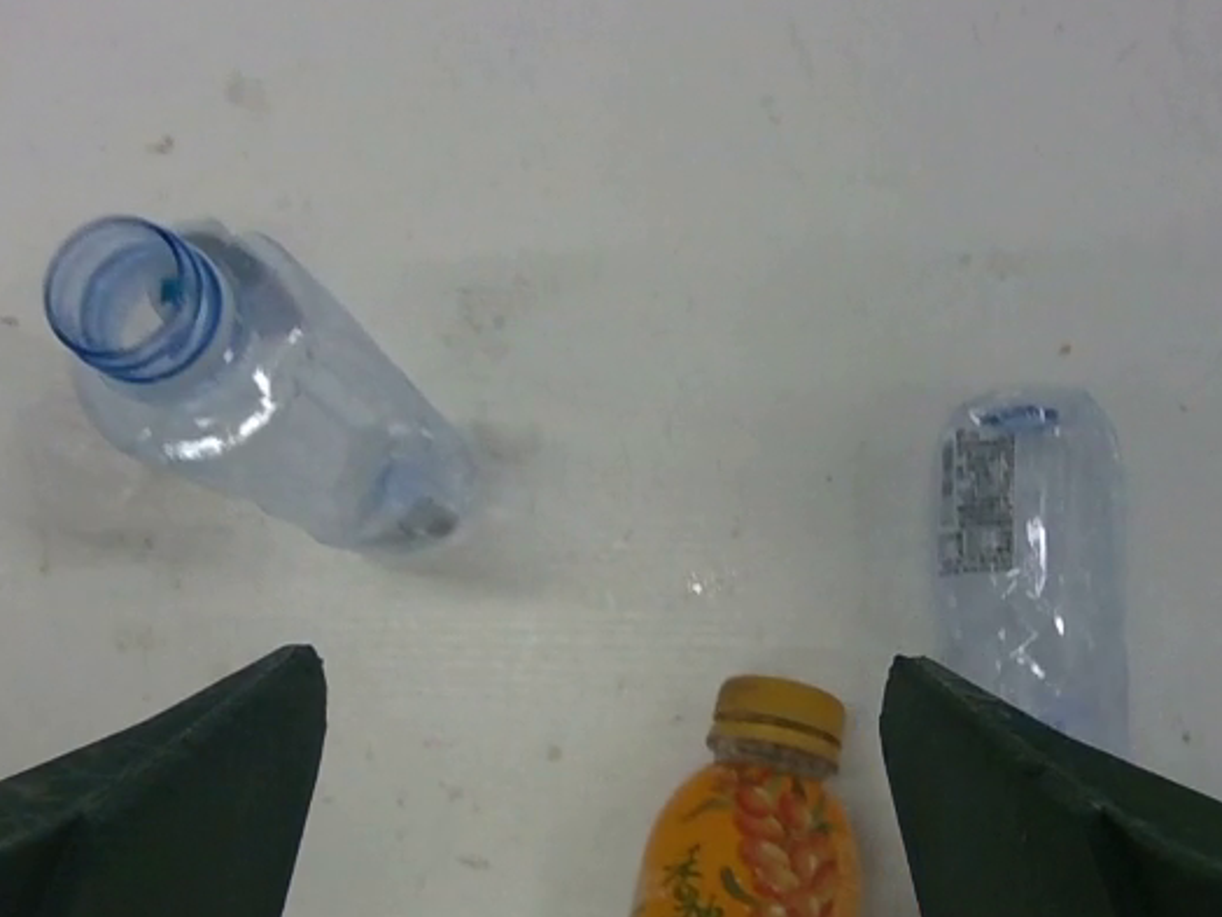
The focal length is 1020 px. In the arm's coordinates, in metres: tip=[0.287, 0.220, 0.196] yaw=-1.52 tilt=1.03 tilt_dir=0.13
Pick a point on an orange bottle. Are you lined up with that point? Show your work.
Orange bottle: at (747, 894)
Where the gripper would land, going straight down: (681, 686)
Error right in the picture: about 0.021 m
Error up in the picture: about -0.055 m
Picture right, in the arm's axes = (cos(yaw), sin(yaw)) = (cos(-1.52), sin(-1.52)) = (0.051, -0.999)
Picture up, in the arm's axes = (-sin(yaw), cos(yaw)) = (0.999, 0.051)
Move = error right * picture right + error up * picture up = 0.021 * (0.051, -0.999) + (-0.055) * (0.999, 0.051) = (-0.054, -0.024) m
New position = tip + move = (0.287, 0.220) + (-0.054, -0.024) = (0.233, 0.196) m
Length of the move = sqrt((-0.054)^2 + (-0.024)^2) = 0.059 m
Lined up (within 0.02 m)? 0.059 >= 0.02, so no
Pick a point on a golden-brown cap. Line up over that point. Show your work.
Golden-brown cap: at (782, 712)
Where the gripper would land, going straight down: (681, 686)
Error right in the picture: about 0.033 m
Error up in the picture: about -0.008 m
Picture right, in the arm's axes = (cos(yaw), sin(yaw)) = (cos(-1.52), sin(-1.52)) = (0.051, -0.999)
Picture up, in the arm's axes = (-sin(yaw), cos(yaw)) = (0.999, 0.051)
Move = error right * picture right + error up * picture up = 0.033 * (0.051, -0.999) + (-0.008) * (0.999, 0.051) = (-0.006, -0.033) m
New position = tip + move = (0.287, 0.220) + (-0.006, -0.033) = (0.281, 0.187) m
Length of the move = sqrt((-0.006)^2 + (-0.033)^2) = 0.034 m
Lined up to begin with (within 0.02 m)? 0.034 >= 0.02, so no
